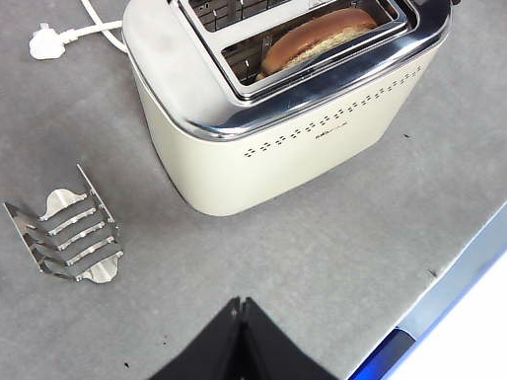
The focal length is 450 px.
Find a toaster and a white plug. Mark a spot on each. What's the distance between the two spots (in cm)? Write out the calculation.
Toaster: at (239, 137), depth ≈ 31.6 cm
White plug: at (46, 43), depth ≈ 53.2 cm
Gap across the image ≈ 27.3 cm
Depth gap = 53.2 − 31.6 = 21.6 cm
Total distance = √(gap across the image² + depth gap²) = √(27.3² + 21.6²) = 34.8 cm
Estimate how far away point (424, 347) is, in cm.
44.7
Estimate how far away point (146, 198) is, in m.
0.486
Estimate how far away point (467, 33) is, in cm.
58.1
